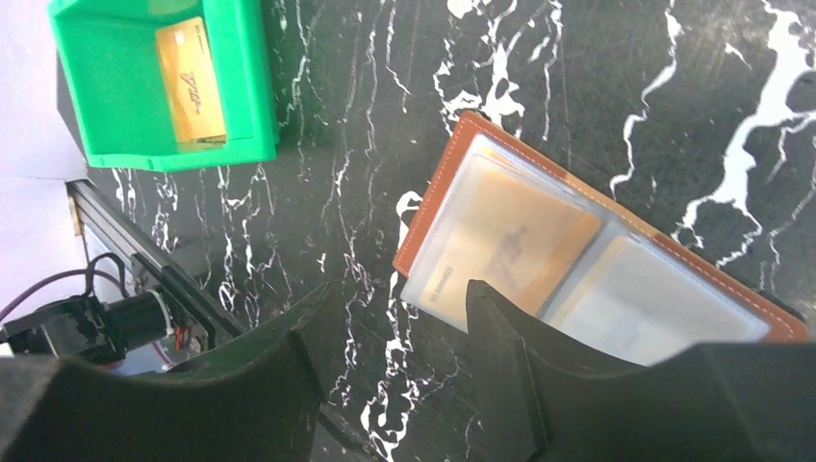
(1) Would a small move of the gripper to the camera's left take it farther from the yellow credit card at 188,71?
Solution: no
(2) Sharing only one half of the picture, left or right, which half would mostly show the green bin at 103,28?
Solution: left
(3) If I push the yellow credit card at 188,71 from its left side, will it move away from the centre or toward the centre of the photo?
Solution: toward the centre
(4) Would the part of the green bin at 103,28 be in the half of this photo touching the neighbouring image if the neighbour went on the left?
Solution: yes
